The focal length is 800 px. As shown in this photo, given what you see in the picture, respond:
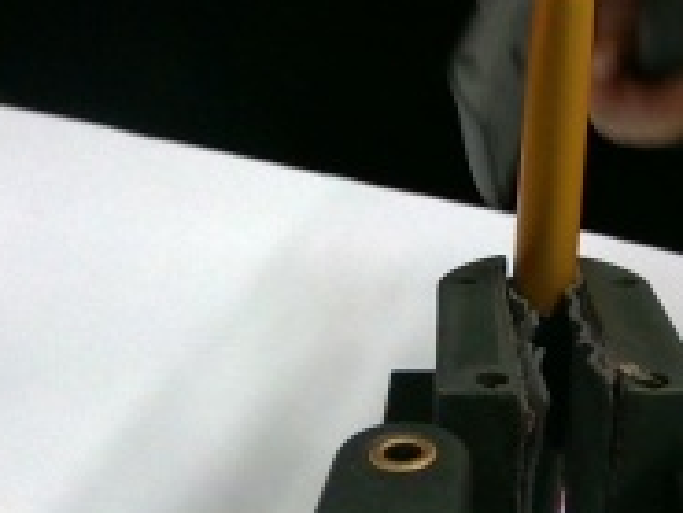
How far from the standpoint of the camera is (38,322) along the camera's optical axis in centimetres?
40.4

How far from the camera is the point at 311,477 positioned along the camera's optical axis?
1.076ft

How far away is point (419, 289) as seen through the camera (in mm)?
452

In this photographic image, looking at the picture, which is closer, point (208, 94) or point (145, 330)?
point (145, 330)

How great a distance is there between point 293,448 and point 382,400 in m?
0.05

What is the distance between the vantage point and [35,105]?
1.49 meters

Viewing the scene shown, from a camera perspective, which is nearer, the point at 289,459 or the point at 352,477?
the point at 352,477

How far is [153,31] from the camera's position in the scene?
132.2cm

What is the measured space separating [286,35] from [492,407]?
1.21 m

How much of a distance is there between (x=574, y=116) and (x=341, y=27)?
115.0 cm

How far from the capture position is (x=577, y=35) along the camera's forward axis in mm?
87

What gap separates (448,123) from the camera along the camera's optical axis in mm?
1194

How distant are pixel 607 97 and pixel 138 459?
22.7cm

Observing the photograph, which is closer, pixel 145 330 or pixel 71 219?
pixel 145 330

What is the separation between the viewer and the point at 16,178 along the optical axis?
522 mm

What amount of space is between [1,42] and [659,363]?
1.53 metres

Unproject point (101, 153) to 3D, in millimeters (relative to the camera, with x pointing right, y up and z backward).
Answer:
(-155, 67, -563)

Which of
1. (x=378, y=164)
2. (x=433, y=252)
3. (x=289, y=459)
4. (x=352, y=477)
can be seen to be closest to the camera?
(x=352, y=477)

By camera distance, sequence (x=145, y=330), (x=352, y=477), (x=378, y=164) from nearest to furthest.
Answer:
(x=352, y=477) → (x=145, y=330) → (x=378, y=164)

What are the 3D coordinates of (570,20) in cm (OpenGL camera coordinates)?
(2.5, 2.6, -8.6)

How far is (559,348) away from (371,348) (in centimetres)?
31.0

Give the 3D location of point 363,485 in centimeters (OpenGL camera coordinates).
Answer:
(0.2, -1.9, -6.8)

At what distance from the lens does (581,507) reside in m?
0.08
